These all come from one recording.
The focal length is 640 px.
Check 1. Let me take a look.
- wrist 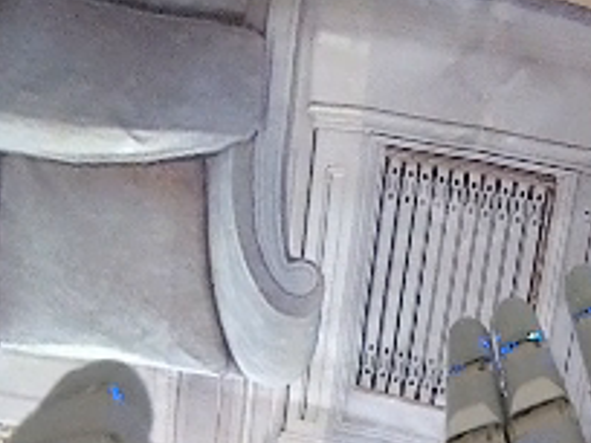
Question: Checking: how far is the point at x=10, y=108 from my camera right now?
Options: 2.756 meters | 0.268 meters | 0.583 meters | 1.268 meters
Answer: 0.583 meters

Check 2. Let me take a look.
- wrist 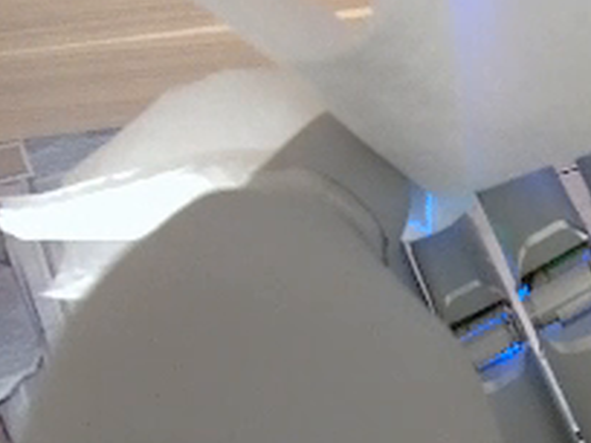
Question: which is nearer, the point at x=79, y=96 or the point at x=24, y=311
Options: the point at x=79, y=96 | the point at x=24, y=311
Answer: the point at x=79, y=96

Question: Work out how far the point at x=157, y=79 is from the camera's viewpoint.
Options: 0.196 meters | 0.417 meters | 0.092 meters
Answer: 0.417 meters

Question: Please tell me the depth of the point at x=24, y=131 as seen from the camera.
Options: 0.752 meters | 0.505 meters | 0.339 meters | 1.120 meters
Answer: 0.505 meters

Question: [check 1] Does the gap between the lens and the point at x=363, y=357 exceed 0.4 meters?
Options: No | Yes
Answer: Yes

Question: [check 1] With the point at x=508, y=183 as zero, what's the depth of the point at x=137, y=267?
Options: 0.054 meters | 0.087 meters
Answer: 0.087 meters

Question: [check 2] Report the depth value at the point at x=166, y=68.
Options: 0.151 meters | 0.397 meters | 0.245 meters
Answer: 0.397 meters

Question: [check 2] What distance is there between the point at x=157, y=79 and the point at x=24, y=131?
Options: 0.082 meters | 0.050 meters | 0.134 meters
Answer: 0.134 meters

